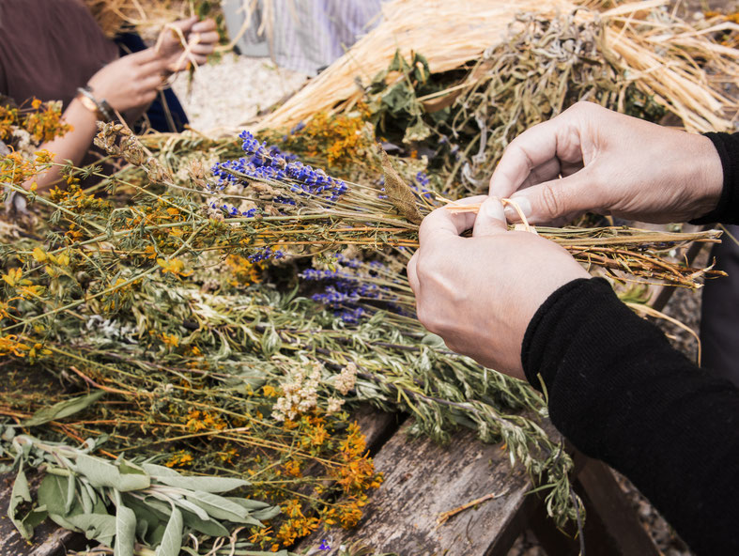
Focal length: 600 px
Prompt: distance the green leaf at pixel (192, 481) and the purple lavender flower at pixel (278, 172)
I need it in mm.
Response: 217

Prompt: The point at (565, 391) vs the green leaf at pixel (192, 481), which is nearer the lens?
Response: point at (565, 391)

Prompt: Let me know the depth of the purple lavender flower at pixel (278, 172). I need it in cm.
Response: 39.4

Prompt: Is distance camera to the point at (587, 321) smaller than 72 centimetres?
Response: Yes.

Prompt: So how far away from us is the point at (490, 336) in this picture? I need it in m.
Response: 0.335

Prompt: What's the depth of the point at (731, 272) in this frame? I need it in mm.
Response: 581

